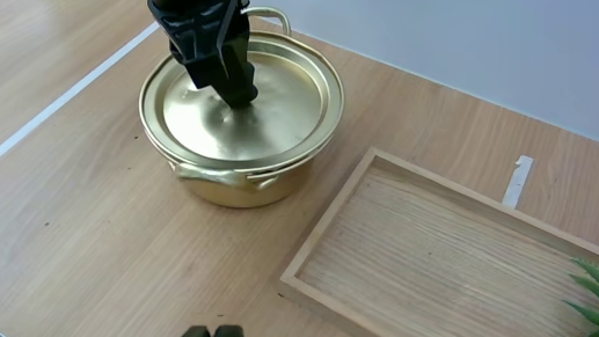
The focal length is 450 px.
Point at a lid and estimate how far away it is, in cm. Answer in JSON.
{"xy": [293, 115], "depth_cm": 36.3}
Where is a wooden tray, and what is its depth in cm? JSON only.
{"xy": [451, 281], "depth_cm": 35.1}
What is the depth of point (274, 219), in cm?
39.5
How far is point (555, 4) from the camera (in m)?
0.379
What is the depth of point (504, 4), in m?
0.401
